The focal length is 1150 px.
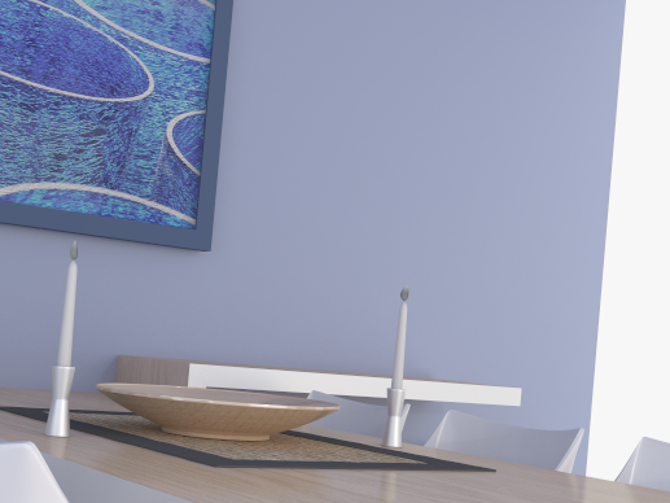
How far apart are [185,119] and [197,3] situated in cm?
37

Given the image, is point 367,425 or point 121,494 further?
point 367,425

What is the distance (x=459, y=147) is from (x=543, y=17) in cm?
70

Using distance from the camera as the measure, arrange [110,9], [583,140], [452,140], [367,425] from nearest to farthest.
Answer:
1. [367,425]
2. [110,9]
3. [452,140]
4. [583,140]

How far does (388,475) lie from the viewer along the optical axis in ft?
6.05

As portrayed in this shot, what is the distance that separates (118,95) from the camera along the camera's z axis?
3.50m

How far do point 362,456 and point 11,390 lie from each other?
4.77 feet

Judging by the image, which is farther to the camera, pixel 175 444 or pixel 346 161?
pixel 346 161

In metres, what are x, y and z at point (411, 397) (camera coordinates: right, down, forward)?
(0.24, 0.47, 3.65)

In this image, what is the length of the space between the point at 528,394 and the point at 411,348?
64cm

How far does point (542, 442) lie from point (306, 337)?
57.8 inches

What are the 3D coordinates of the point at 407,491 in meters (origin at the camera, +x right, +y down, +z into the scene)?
(0.10, 0.35, 1.64)

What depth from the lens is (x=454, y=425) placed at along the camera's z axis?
2.81m

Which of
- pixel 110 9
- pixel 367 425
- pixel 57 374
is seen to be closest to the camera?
pixel 57 374

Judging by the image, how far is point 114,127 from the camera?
3.49 m

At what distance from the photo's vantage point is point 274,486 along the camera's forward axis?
5.10ft

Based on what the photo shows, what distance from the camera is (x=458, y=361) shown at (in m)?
4.38

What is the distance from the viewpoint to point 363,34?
4.14m

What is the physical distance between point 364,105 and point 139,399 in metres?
2.23

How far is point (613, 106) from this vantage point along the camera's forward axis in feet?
16.1

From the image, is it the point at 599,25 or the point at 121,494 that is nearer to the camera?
the point at 121,494

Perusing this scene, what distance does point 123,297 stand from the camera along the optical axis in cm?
357

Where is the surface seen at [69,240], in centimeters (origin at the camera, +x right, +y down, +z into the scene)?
(-80, -3, 347)
